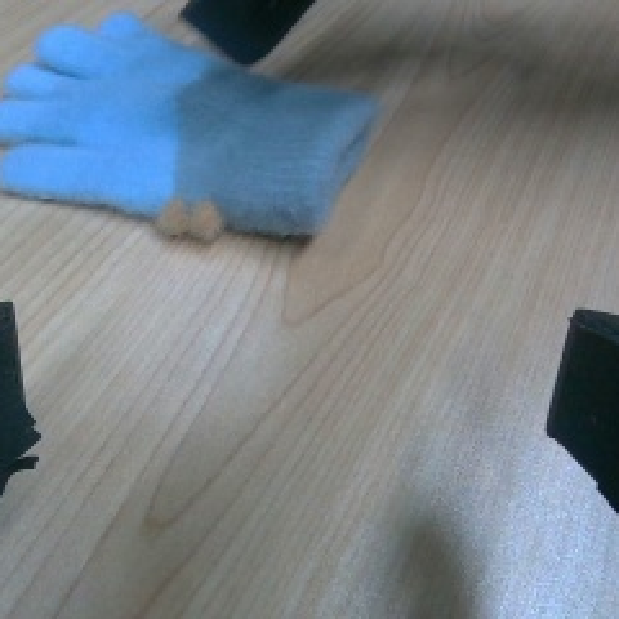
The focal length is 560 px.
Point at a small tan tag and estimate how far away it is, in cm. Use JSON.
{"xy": [179, 223], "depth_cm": 16.0}
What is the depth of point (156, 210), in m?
0.163
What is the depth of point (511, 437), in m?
0.125
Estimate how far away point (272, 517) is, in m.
0.116
